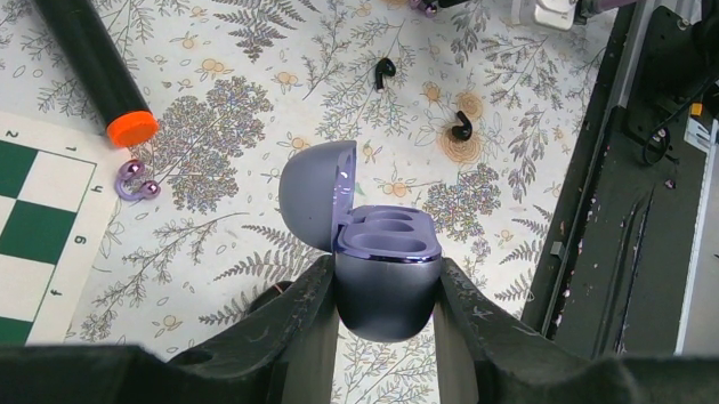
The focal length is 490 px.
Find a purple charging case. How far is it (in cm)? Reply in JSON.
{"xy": [378, 239], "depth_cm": 12.5}
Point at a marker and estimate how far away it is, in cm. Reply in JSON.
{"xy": [89, 62], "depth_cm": 33.7}
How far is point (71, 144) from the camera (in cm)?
34.4
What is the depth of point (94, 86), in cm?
33.5
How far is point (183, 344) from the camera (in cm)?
32.9
